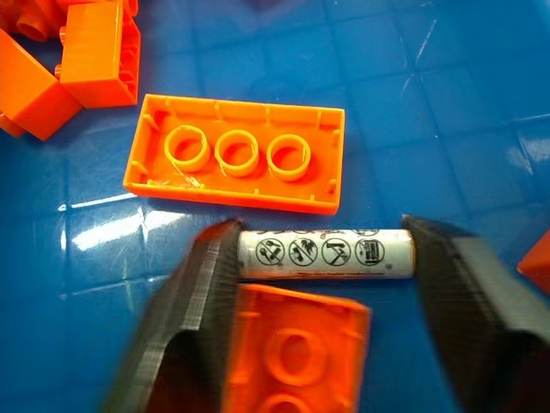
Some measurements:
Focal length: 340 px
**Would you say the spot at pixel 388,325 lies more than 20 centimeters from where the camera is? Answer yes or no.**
no

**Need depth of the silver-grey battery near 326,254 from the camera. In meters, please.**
Its depth is about 0.096 meters.

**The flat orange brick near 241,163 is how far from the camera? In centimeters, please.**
Its depth is about 11.4 centimeters.

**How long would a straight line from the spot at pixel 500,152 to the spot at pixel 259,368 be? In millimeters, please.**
roughly 109 millimeters

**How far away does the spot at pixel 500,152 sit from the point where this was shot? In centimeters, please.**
Roughly 11.9 centimeters.

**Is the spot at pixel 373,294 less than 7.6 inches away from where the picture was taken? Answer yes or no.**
yes

